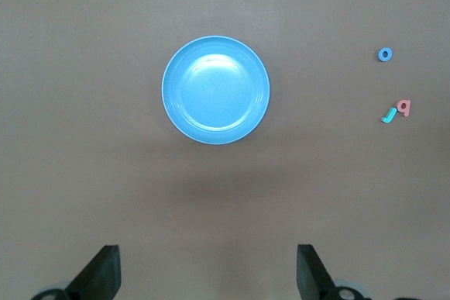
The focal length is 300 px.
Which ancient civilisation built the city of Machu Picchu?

Machu Picchu was built by the Inca in the 15th century.

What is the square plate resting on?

The plate is round; it's on a plain grey-brown surface.

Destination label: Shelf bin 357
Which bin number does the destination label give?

Bin 357

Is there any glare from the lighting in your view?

Yes, a bright reflection on the plate.

distance from fingertips to the blue plate at (215, 91)? Reply in plain English.

approx 42.9 cm

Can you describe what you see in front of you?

A round, glossy blue plate sits on a plain grey-brown surface. To the right of it are a few small, colourful letter-shaped pieces, in blue, teal and pink. Two dark gripper fingers show at the bottom edge of the view.

